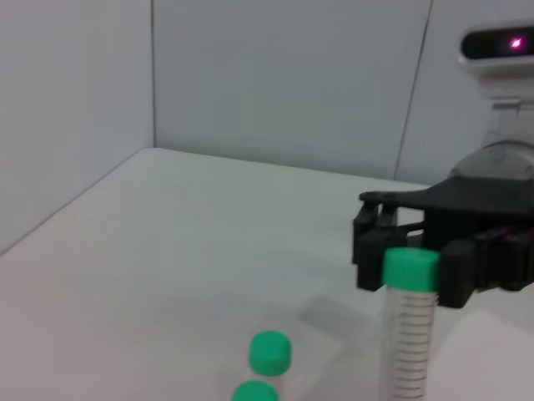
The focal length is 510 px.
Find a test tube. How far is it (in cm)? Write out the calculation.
Pixel: (269, 351)
Opposite edges: (249, 363), (289, 365)
Size in the image = sqrt((289 - 249)^2 + (365 - 363)^2) = 40 px
True size ≈ 1.9 cm
Depth = focal length * true size / size in the image = 510 * 1.9 / 40 = 24.2 cm
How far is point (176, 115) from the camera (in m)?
0.78
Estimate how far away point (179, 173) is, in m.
0.72
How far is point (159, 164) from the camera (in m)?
0.74
